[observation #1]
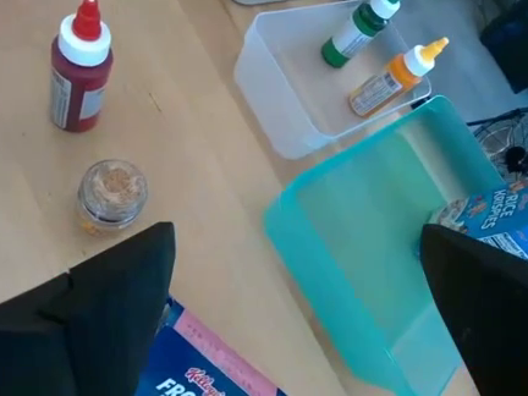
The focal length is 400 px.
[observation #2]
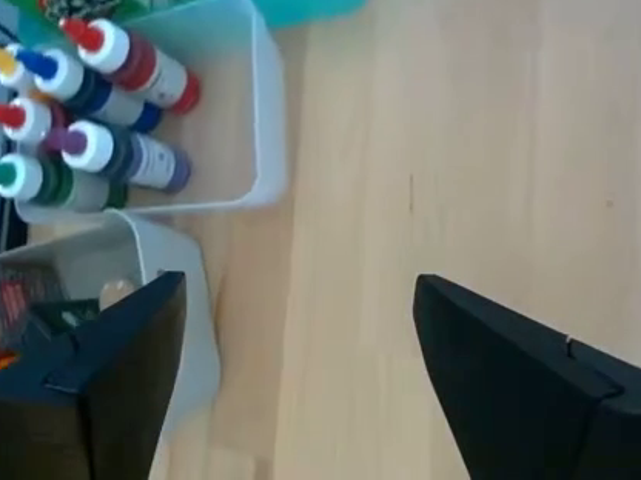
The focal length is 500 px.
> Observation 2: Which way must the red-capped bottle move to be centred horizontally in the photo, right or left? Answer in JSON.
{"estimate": "right"}
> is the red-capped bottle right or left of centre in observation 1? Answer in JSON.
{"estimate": "left"}
